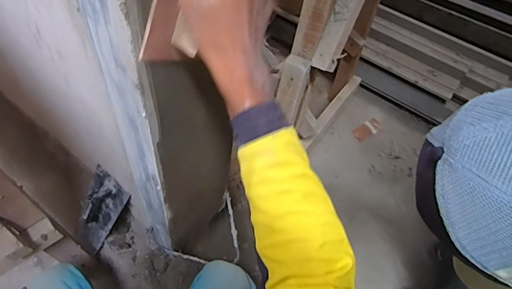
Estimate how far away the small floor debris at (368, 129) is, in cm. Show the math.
Endpoints: (353, 135), (379, 121)
Actual size ≈ 11.5 cm
Size in pixels = √((379 − 353)² + (135 − 121)²) = 30 px
Focal length ≈ 330 px
Depth = focal length × actual size ÷ size in pixels = 330 × 11.5 ÷ 30 = 126.5 cm
